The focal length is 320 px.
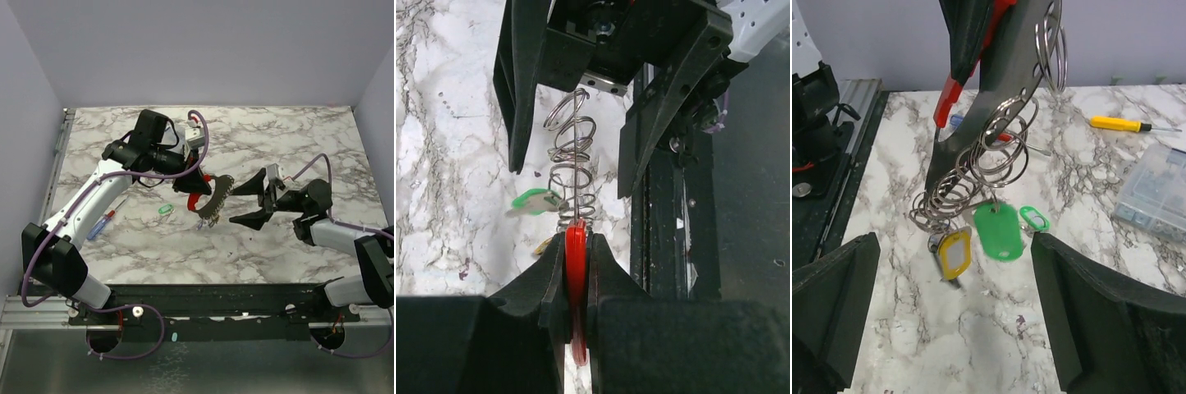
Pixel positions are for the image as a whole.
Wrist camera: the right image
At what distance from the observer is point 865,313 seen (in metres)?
0.126

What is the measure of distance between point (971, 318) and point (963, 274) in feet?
0.172

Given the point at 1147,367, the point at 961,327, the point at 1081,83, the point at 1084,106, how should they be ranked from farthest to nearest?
the point at 1081,83
the point at 1084,106
the point at 961,327
the point at 1147,367

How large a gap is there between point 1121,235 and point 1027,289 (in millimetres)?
146

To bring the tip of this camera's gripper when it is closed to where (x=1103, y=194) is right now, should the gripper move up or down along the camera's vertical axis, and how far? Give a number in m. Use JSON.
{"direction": "up", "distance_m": 0.025}

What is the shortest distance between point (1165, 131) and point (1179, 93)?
0.173 meters

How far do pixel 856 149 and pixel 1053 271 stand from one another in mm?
500

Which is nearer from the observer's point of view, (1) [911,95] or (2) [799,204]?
(2) [799,204]

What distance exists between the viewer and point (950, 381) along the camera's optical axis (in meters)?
0.282

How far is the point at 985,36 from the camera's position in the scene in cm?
14.0

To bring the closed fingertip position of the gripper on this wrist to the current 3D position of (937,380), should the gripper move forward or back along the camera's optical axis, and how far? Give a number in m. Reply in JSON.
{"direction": "forward", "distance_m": 0.134}

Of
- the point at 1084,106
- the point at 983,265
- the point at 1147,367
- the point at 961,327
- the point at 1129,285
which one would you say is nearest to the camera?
the point at 1147,367

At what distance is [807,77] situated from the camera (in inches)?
15.68

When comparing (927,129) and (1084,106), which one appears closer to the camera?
(927,129)

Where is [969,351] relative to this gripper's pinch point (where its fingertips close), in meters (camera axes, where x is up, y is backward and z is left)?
(-0.126, -0.155, 0.002)

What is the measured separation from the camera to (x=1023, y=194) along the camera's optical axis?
461 mm

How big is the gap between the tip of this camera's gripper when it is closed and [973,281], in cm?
22.1

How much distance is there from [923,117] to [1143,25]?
0.503m

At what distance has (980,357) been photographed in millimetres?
299

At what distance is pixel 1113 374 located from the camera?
7.1cm

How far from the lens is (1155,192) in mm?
408

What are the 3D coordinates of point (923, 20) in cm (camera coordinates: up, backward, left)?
(36.2, -64.7, 13.4)

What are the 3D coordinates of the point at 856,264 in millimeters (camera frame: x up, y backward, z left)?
(-25, -116, 49)

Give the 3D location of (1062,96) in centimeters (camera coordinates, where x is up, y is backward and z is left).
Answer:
(20.8, -67.7, -15.1)

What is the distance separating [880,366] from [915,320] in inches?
2.07

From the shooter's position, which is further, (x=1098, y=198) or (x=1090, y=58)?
(x=1090, y=58)

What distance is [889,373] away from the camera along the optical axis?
285 mm
